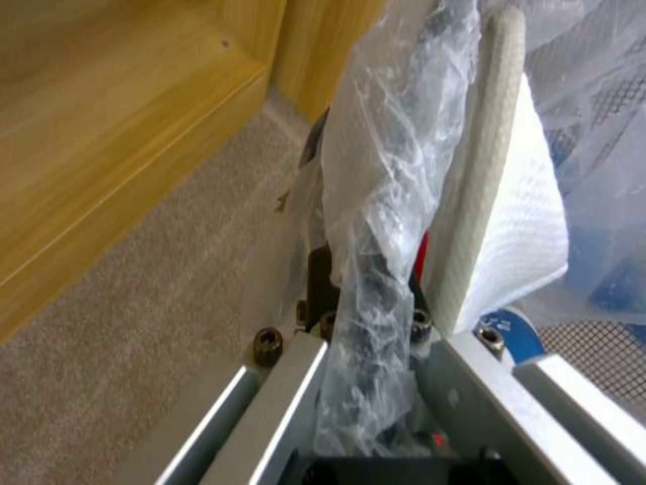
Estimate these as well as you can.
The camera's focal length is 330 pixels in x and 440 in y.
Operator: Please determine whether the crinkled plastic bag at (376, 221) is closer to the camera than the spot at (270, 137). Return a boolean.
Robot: True
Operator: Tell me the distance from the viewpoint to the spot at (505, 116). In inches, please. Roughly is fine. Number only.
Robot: 4
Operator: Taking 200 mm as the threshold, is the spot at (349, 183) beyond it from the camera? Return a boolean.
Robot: False
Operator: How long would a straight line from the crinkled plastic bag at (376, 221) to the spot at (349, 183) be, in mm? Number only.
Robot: 19
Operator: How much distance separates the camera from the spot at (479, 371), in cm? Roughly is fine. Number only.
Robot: 8
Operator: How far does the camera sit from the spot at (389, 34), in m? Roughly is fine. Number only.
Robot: 0.11
